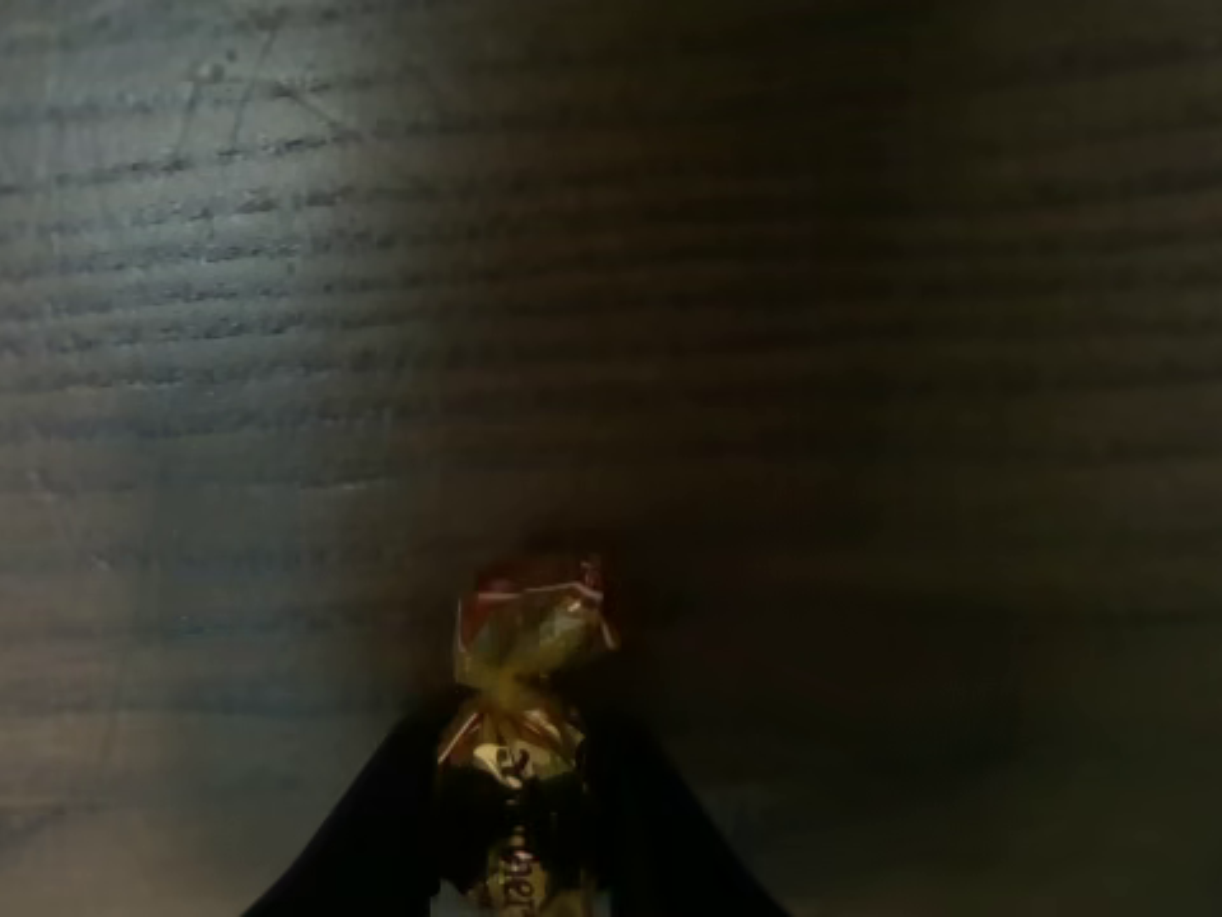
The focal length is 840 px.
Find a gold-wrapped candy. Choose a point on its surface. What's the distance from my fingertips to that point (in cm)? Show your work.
Where the fingertips would meet: at (537, 723), depth: about 9.9 cm
Gold-wrapped candy: at (530, 627), depth: about 8.1 cm
Forward = object depth - fingertip depth = 8.1 - 9.9 = -1.8 cm
Right of the fingertips: about -0.1 cm
Down from the fingertips: about -1.5 cm
Total distance = sqrt(forward^2 + right^2 + down^2) = sqrt((-1.8)^2 + (-0.1)^2 + (-1.5)^2) = 2.3 cm
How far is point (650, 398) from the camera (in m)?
0.082
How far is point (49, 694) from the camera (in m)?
0.093
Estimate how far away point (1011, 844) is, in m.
0.099
